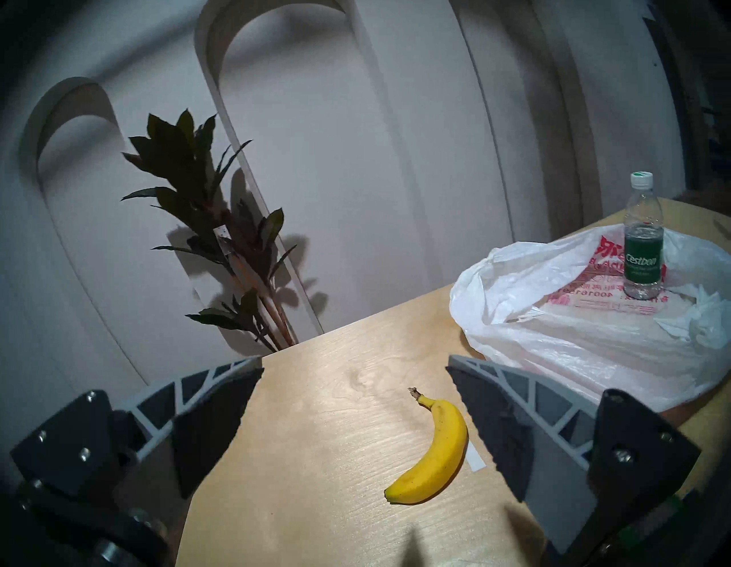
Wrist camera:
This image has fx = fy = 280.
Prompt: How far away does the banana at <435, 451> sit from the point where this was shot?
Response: 0.258 meters

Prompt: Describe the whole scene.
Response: A banana lies on a light wooden table between the two jaws of a gripper. To the right, a clear bottle with a green label stands on a white plastic bag with red printing. A leafy plant is behind the table, in front of a pale wall with arched recesses.

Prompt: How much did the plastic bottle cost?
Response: The photo doesn't show the bottle's price, so I can't tell.

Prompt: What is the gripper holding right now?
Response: Nothing; its jaws are open.

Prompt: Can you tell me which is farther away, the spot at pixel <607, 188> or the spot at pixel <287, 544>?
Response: the spot at pixel <607, 188>

